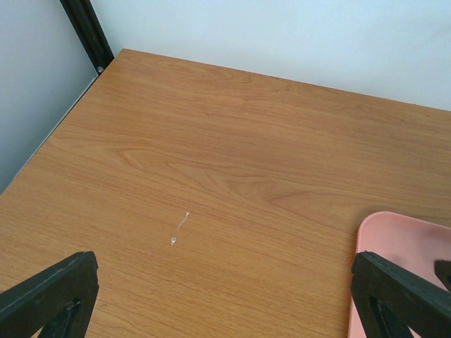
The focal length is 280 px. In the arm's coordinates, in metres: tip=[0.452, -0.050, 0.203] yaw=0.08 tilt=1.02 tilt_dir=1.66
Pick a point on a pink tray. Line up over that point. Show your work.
Pink tray: pixel (411, 242)
Where the gripper would land: (227, 320)
Gap right in the picture ≈ 0.190 m
Gap up in the picture ≈ 0.071 m
Picture right, in the arm's axes = (cos(yaw), sin(yaw)) = (cos(0.08), sin(0.08)) = (0.997, 0.080)
Picture up, in the arm's axes = (-sin(yaw), cos(yaw)) = (-0.080, 0.997)
Move = gap right × picture right + gap up × picture up = 0.190 × (0.997, 0.080) + 0.071 × (-0.080, 0.997) = (0.184, 0.086) m
Goal = tip + move = (0.452, -0.050) + (0.184, 0.086) = (0.636, 0.036) m
Distance to move = √(0.184² + 0.086²) = 0.203 m
Lined up before moving (within 0.02 m)? 0.203 ≥ 0.02, so no
